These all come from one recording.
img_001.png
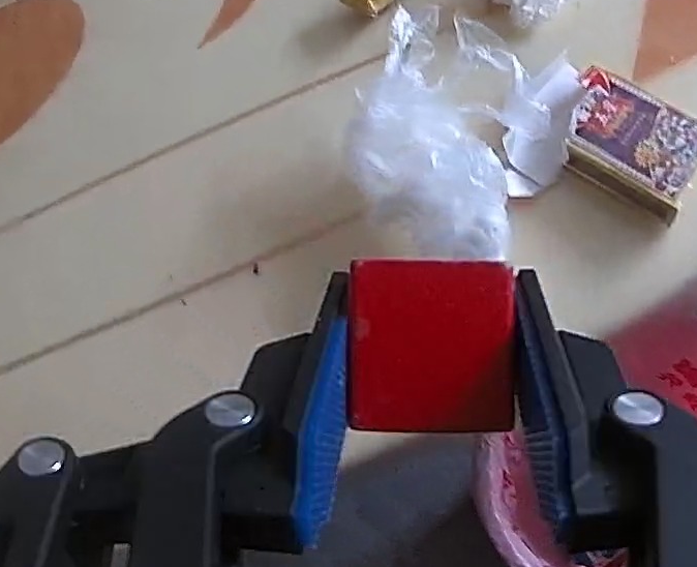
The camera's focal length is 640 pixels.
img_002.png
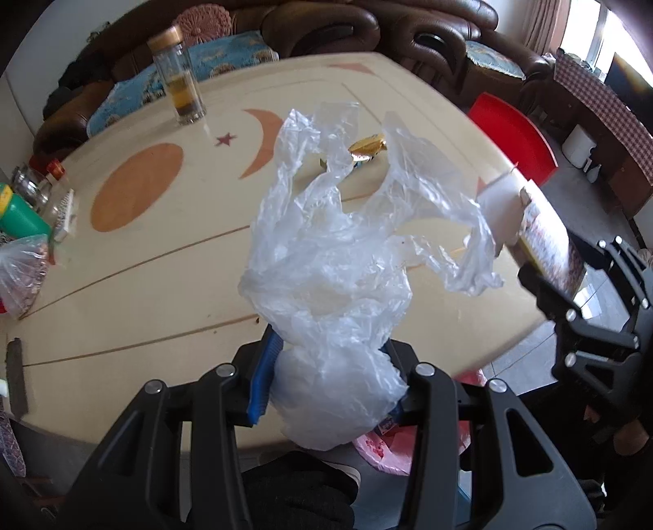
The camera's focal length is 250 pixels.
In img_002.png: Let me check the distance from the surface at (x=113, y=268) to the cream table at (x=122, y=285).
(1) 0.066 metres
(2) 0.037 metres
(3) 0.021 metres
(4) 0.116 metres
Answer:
2
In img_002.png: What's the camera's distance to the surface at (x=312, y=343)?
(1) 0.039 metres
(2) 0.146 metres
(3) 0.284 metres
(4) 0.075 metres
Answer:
4
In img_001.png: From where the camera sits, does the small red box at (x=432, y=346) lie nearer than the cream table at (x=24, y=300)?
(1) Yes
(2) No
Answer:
1
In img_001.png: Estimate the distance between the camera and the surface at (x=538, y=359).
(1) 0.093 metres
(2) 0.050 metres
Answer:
1
